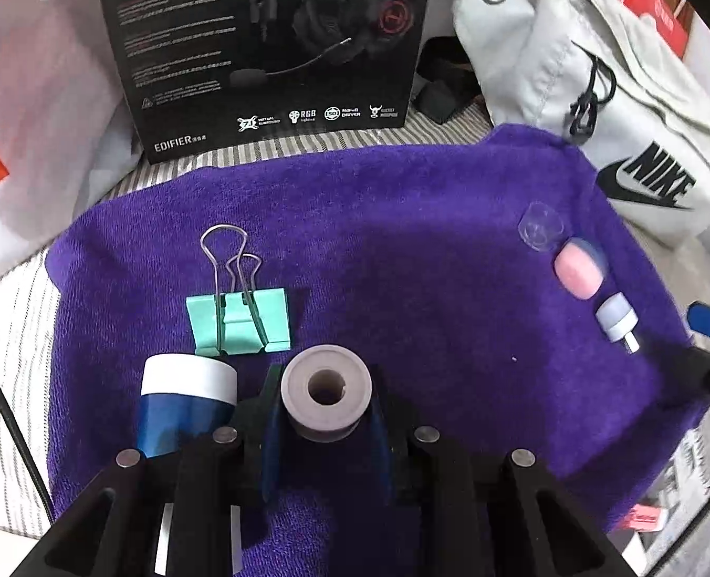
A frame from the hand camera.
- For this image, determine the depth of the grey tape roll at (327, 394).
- Approximately 11.0cm.
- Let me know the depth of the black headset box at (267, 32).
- Somewhere near 14.7cm.
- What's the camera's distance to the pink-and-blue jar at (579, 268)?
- 15.6cm, roughly.
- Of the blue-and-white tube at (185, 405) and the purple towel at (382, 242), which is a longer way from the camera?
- The purple towel is further.
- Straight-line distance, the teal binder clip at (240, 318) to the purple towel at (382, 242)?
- They're about 8.3cm apart.
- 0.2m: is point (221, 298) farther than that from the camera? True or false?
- false
